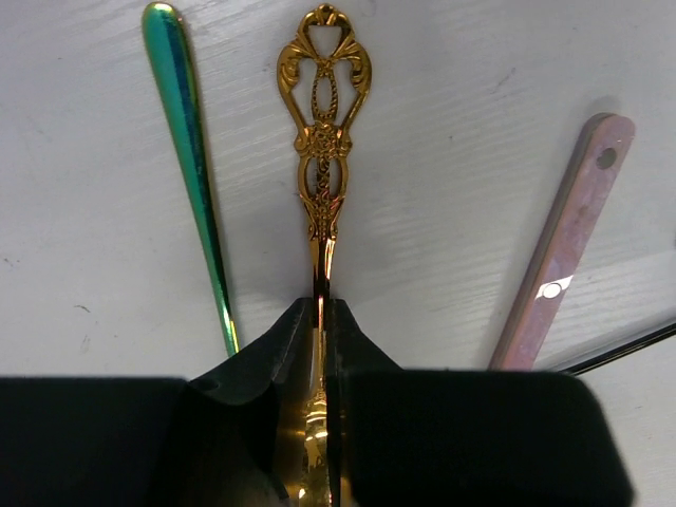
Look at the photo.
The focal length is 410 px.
**Question:** Which one is farther, camera-wise: the spot at pixel [467, 36] or the spot at pixel [326, 311]?
**Answer:** The spot at pixel [326, 311].

**Question:** Calculate the distance from the spot at pixel [434, 168] to the spot at pixel [467, 36].
**Answer:** About 0.04 metres.

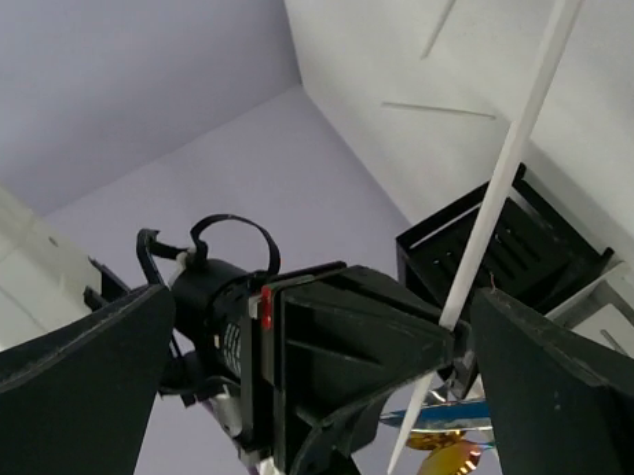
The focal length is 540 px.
**Question:** Which one is farther, camera-wise: the spot at pixel [561, 83] or the spot at pixel [256, 339]?
**Answer:** The spot at pixel [561, 83].

**Question:** Calculate the distance from the spot at pixel [561, 83] to the spot at pixel [88, 353].
**Answer:** About 0.35 metres.

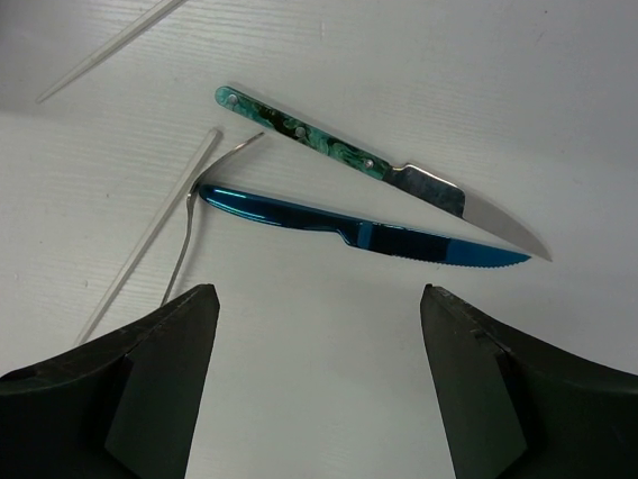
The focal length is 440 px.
**Question:** Which one is farther, camera-wise: the spot at pixel [83, 376] or the spot at pixel [52, 184]?
**Answer:** The spot at pixel [52, 184].

**Question:** Calculate the distance from the spot at pixel [517, 321] to the spot at pixel [53, 464].
**Answer:** About 0.29 metres.

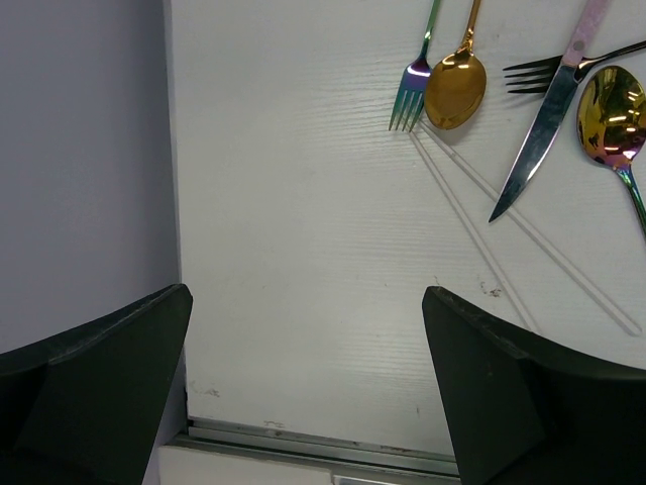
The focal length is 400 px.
**Question:** Which one is farther, camera-wise: the spot at pixel [618, 410] or the spot at pixel [178, 320]?
**Answer:** The spot at pixel [178, 320].

**Question:** Calculate the distance from the spot at pixel [25, 221] to the spot at pixel [178, 320].
**Answer:** About 0.22 metres.

